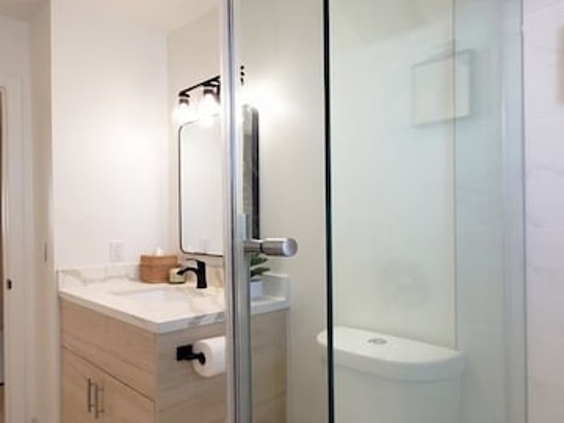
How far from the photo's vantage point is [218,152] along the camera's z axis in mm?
2103

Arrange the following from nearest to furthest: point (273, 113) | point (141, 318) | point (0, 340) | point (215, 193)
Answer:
point (273, 113) → point (141, 318) → point (215, 193) → point (0, 340)

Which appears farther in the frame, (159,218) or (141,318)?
(159,218)

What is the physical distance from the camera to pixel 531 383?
3.03ft

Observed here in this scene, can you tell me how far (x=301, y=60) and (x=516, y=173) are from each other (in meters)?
0.61

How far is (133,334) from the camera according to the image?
1.48m

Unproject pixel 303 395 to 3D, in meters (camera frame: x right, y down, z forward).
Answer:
(0.04, 0.32, 0.72)

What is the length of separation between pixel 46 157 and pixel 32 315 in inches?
32.6

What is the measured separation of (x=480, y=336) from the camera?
37.3 inches

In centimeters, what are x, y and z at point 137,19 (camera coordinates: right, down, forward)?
(-74, -100, 234)

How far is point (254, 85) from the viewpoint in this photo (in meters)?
0.76

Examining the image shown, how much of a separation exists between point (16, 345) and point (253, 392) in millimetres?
2051

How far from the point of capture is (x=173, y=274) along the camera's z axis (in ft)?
7.22

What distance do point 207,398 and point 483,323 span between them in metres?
0.97

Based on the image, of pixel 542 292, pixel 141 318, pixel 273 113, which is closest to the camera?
pixel 273 113

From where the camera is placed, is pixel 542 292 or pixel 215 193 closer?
pixel 542 292

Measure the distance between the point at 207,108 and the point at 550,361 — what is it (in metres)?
1.78

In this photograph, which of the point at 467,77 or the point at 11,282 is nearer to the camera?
the point at 467,77

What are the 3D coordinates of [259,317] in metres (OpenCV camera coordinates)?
(-0.04, 0.19, 0.76)

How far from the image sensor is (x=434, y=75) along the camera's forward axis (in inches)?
34.8

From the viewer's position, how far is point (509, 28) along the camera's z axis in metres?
0.97

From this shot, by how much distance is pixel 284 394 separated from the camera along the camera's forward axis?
0.75 m

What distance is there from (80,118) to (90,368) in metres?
1.18
